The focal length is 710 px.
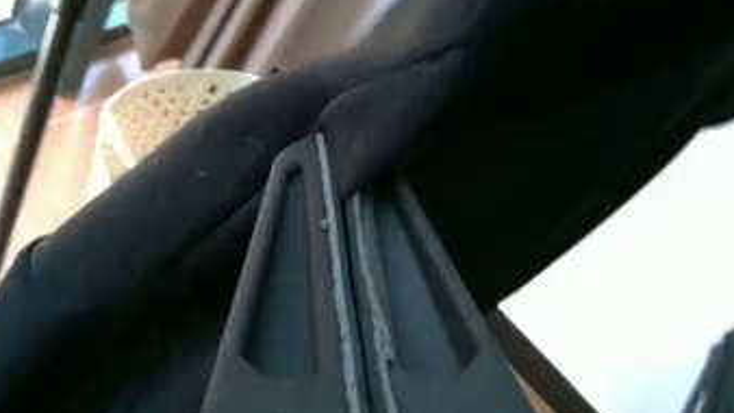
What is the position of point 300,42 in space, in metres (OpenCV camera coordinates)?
(-0.157, -0.381, 1.611)

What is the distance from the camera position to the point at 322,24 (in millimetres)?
1573

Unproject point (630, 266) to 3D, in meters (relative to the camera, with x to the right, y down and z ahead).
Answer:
(0.496, 0.112, 1.408)

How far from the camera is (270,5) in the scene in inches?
54.38

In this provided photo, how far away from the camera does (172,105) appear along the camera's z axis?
1.220m

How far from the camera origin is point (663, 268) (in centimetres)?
137.2

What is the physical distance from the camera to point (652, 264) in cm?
138.2

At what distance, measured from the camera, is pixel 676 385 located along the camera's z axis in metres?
1.452

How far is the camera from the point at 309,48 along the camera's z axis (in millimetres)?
1604

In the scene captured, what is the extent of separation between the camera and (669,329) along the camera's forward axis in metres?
1.415

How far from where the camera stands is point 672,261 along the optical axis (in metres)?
1.361
